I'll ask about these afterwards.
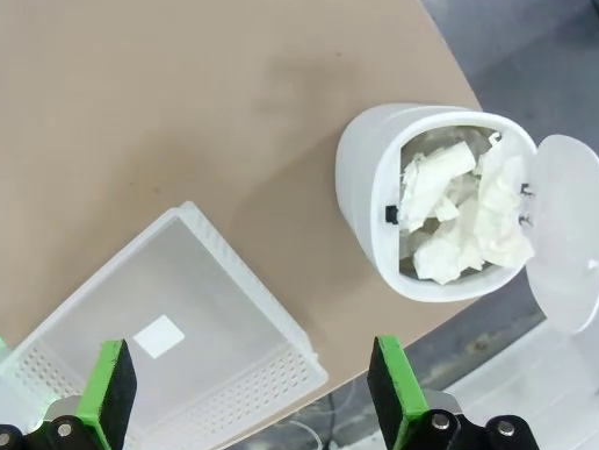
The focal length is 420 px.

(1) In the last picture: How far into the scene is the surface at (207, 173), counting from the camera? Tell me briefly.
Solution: Approximately 0.38 m.
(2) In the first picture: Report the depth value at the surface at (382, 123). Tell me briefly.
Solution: About 0.30 m.
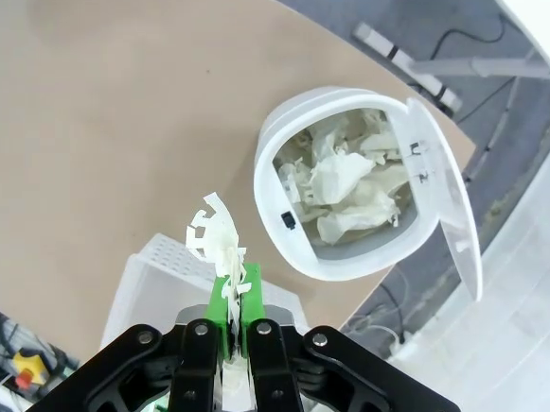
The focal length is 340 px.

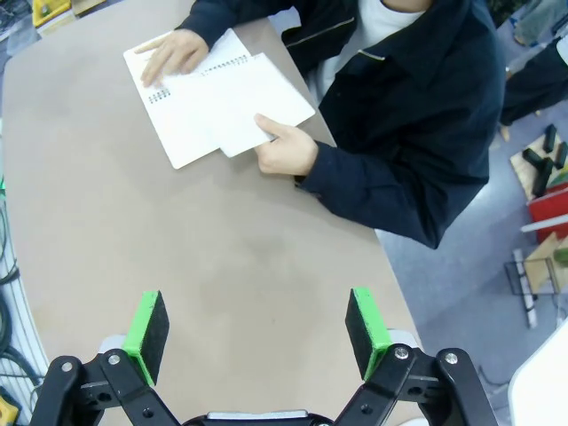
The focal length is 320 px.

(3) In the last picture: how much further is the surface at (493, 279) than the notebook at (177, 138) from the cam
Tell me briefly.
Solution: Close to 1.03 m.
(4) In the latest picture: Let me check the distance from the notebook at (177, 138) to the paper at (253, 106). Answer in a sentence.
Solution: It comes to 0.14 m.
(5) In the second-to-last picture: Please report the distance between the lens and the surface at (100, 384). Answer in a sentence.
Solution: The depth is 0.08 m.
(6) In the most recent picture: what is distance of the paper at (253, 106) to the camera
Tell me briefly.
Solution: Looks like 0.52 m.
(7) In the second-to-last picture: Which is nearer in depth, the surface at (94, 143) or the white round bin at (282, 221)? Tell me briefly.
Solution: Looks like the white round bin at (282, 221).
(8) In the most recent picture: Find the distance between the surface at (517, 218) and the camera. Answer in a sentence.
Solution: Its depth is about 1.62 m.
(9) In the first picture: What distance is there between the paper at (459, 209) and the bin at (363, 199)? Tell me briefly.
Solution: About 0.07 m apart.
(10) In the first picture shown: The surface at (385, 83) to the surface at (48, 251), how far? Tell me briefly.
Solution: Approximately 0.38 m.
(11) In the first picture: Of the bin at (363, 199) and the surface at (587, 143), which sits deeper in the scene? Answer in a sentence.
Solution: The more distant is the surface at (587, 143).
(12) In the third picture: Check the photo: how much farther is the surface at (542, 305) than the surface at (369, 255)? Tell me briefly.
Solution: Around 1.04 m deeper.
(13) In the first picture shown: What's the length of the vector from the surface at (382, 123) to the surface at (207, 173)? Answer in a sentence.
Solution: They're about 0.17 m apart.
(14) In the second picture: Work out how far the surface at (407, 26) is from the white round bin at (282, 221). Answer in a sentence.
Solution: It comes to 1.19 m.
